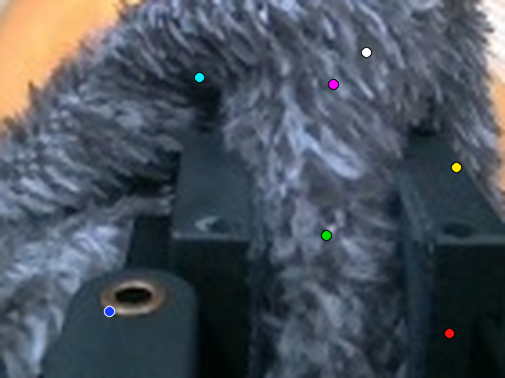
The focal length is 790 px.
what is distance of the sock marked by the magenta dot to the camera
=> Roughly 3.3 in.
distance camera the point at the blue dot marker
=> The depth is 2.7 in.
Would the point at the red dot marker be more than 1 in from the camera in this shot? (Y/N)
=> Y
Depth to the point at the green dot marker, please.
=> Approximately 3.2 in.
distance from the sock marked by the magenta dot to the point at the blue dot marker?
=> ~1.4 in
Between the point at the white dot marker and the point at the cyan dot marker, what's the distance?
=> ~0.8 in
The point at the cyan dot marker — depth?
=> Estimated at 3.6 in.
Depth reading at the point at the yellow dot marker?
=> Depth: 3.4 in.
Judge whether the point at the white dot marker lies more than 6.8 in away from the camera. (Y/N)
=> N
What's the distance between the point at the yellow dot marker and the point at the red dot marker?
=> About 0.7 in.
